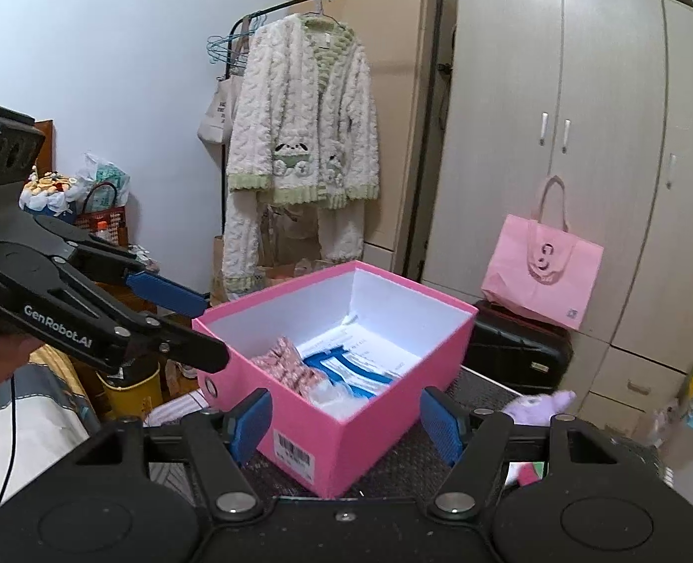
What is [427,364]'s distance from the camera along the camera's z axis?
14.06 inches

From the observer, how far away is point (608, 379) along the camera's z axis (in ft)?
3.252

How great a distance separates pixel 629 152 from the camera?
80.6 cm

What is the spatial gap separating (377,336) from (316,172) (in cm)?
73.7

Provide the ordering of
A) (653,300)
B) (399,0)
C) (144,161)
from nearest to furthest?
(653,300) → (399,0) → (144,161)

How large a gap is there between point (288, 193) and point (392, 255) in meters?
0.527

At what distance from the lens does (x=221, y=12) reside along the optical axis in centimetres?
126.2

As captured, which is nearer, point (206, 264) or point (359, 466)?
point (359, 466)

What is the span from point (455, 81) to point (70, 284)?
1.216 m

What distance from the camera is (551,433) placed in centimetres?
7.4

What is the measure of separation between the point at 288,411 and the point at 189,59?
1566mm

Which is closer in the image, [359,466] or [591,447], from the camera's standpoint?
[591,447]

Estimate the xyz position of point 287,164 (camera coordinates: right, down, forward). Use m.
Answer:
(-0.180, -0.361, 1.092)

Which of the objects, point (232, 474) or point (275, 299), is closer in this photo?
point (232, 474)

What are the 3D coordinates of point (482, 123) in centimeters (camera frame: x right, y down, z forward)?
(42.5, -50.2, 103.9)

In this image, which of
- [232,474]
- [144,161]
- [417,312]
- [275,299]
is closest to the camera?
[232,474]

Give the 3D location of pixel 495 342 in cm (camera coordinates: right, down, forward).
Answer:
(41.7, 16.3, 96.8)

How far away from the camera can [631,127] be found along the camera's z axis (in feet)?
2.561

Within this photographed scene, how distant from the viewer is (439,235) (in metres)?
1.219

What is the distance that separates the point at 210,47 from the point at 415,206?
105.0 cm

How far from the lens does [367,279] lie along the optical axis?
568mm

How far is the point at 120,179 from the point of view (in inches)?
46.13

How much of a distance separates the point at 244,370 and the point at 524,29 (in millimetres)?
1219
